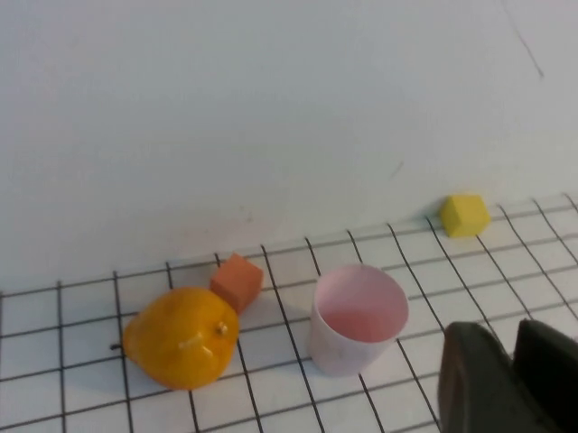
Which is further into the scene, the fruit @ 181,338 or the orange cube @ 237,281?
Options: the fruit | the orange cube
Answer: the orange cube
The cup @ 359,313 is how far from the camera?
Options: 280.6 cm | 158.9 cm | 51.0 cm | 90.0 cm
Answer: 51.0 cm
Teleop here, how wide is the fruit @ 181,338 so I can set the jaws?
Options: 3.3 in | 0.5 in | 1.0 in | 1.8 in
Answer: 3.3 in
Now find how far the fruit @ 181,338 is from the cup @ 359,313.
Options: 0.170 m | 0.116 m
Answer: 0.170 m
